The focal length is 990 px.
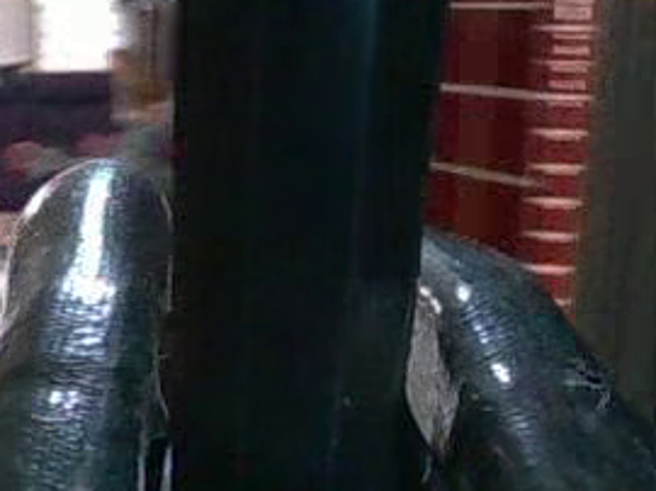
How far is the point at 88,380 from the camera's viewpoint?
6.2cm

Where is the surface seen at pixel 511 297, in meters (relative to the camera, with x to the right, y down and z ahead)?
(0.013, 0.004, 0.077)

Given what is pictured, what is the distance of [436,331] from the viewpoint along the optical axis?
0.07 m

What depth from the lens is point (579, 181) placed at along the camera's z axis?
64.2cm

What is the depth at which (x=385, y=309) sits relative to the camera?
65 mm

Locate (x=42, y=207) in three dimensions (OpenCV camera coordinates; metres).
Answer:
(-0.026, -0.003, 0.089)

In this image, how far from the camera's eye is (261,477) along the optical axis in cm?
6.5

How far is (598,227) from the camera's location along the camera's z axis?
0.66 meters

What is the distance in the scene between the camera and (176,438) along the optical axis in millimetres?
67

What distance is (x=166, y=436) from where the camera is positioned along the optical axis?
0.219ft

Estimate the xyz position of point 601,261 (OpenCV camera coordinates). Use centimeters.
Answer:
(17.4, 0.9, 66.7)

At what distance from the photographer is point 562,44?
0.62 meters
